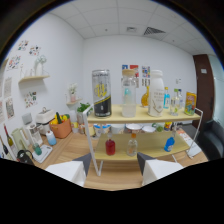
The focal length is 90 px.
**When you look at this photo, can you tell me which of the two, the two-tier wooden shelf near [150, 119] or the point at [108, 178], is positioned farther away from the camera that took it?**
The point at [108, 178] is more distant.

**Does the tall black-and-yellow can near [101, 93] sit beyond the 0.6 m mark from the camera?**
no

**So how much further back is the point at [66, 48] than the point at [131, 181], then?**
Just about 0.718 m.

**More than 0.7 m between the camera and the point at [71, 46]?**
yes

**Where along the depth axis is the point at [80, 48], counting from the camera?**
Its depth is about 1.558 m.

**How far does the camera sit from the point at [64, 51]?**
1.016 m.

